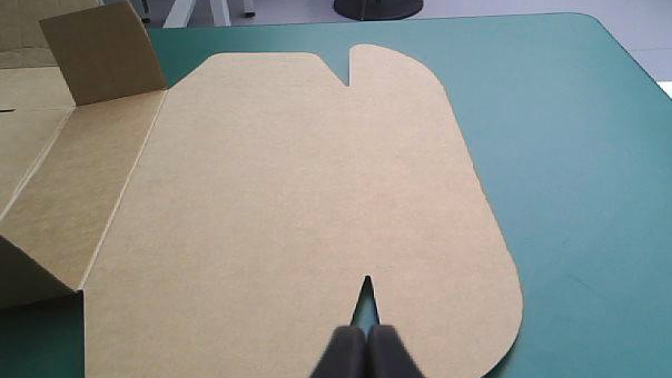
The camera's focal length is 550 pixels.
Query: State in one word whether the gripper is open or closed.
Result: closed
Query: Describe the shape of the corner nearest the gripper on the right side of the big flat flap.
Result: rounded
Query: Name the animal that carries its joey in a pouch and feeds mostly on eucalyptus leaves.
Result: the koala
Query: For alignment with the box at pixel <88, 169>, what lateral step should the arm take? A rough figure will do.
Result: left: 221 mm
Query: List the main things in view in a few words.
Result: unfolded cardboard box, green tabletop, dark gripper, furniture legs and base behind
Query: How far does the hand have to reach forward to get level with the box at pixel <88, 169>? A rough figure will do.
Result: about 336 mm
